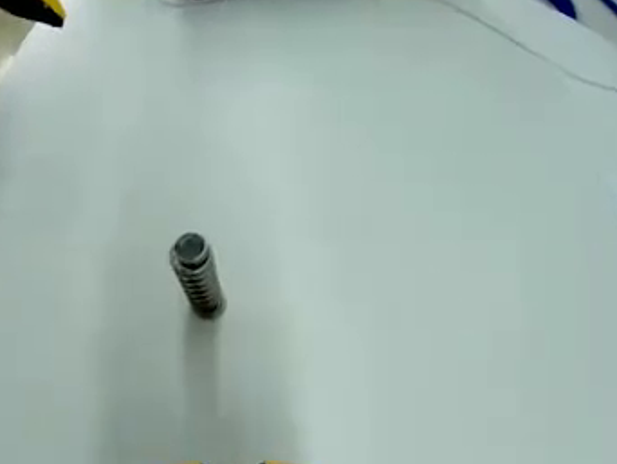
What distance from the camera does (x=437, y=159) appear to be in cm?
24.6

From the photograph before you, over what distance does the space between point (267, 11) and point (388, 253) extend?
271 mm

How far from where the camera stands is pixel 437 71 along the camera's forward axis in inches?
12.11

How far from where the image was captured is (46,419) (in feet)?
0.428

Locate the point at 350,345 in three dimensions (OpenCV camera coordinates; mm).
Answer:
(21, 53, 174)

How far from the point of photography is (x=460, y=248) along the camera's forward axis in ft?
0.697

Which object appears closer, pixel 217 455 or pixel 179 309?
pixel 217 455

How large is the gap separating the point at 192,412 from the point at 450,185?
20.2 centimetres

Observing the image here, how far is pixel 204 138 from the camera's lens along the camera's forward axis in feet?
0.750

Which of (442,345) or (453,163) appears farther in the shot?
(453,163)

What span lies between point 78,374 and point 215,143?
155 millimetres

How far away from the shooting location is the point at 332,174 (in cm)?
22.5

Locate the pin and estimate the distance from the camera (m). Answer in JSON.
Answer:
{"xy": [195, 275], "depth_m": 0.129}

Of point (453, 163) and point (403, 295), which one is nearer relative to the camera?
point (403, 295)

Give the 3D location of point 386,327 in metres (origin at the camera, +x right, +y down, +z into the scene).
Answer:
(0.040, 0.046, 0.181)

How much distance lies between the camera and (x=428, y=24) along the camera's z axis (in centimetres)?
36.2

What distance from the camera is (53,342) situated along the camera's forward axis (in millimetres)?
151

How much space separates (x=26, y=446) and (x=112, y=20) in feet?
1.248
